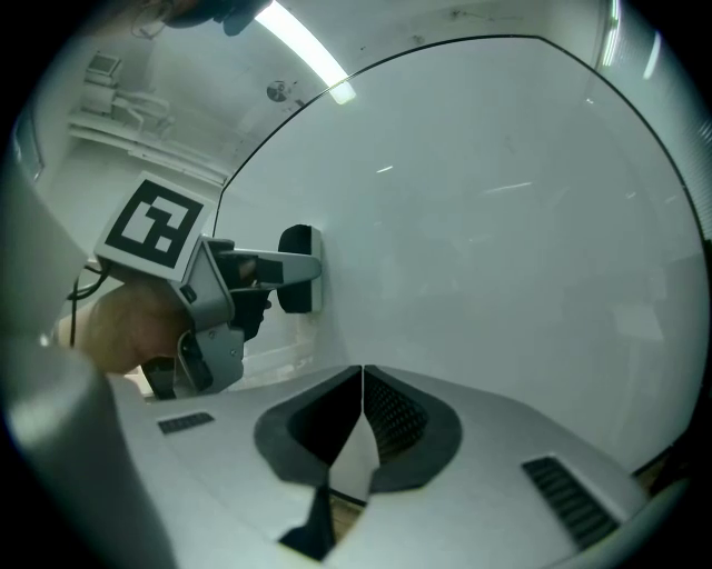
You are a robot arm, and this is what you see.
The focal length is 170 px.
Question: Between pixel (x=328, y=313) and pixel (x=406, y=230), which is further from where the shot was taken?
Answer: That's pixel (x=328, y=313).

Question: does the whiteboard located at (x=501, y=222) sit further than 0.079 metres away from the lens
Answer: yep

Question: What's the distance from my viewpoint to pixel (x=423, y=268)?
Answer: It's about 0.151 metres away.

Question: Give an estimate of the distance between pixel (x=493, y=223) and the whiteboard located at (x=501, y=222).
Answer: About 0.008 metres.

Question: depth of pixel (x=435, y=179)
Answer: I'd estimate 0.150 metres.

Question: What's the distance to pixel (x=428, y=153) from the camera position?
Answer: Maybe 0.155 metres.

